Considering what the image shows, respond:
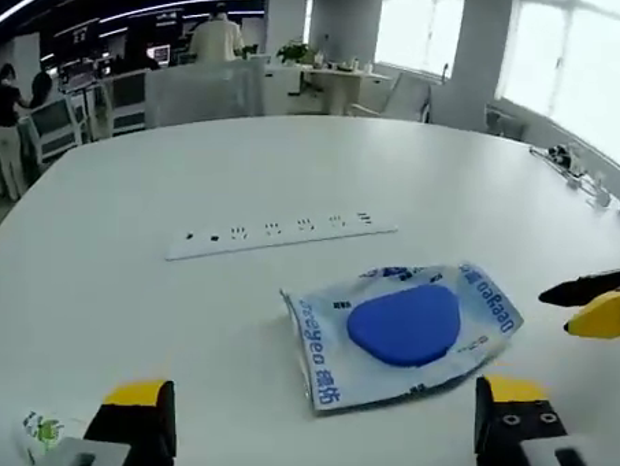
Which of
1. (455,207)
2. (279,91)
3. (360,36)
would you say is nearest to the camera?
(455,207)

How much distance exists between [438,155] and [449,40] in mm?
2833

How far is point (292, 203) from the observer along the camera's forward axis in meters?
0.406

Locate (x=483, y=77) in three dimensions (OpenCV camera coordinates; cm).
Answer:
(159.2, -150.7, 207.0)

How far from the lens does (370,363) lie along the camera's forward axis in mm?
206

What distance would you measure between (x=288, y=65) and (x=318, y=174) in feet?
10.529

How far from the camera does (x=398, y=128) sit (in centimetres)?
83.3

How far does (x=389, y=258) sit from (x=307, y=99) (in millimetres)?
4781

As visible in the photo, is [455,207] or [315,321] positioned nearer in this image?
[315,321]

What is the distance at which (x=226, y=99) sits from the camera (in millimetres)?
919

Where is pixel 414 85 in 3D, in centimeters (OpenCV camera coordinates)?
(67.5, -99.9, 166.7)

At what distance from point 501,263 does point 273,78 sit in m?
2.915

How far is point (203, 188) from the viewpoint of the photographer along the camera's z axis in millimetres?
433

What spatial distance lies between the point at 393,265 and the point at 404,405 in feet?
0.539

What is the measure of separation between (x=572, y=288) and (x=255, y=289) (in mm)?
310

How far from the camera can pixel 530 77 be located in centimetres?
164.4

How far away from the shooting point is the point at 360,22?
151.60 inches

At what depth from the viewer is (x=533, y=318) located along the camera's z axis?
0.829 feet

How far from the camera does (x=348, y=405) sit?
17.5cm

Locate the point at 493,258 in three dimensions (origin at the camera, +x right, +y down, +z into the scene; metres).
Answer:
(0.252, 0.031, 0.340)

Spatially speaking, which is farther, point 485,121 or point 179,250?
point 485,121

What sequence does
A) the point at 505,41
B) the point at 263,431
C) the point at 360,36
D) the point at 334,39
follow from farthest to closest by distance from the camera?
the point at 334,39
the point at 360,36
the point at 505,41
the point at 263,431

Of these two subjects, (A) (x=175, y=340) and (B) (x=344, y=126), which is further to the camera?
(B) (x=344, y=126)
